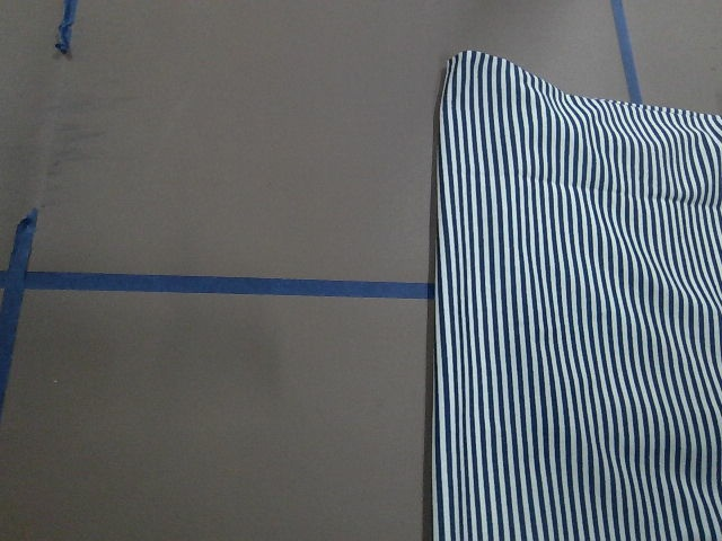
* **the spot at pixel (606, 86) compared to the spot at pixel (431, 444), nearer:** spot at pixel (431, 444)
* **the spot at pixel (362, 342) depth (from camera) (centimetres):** 30.5
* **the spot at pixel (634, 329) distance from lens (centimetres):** 33.0
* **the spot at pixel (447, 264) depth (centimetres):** 32.3
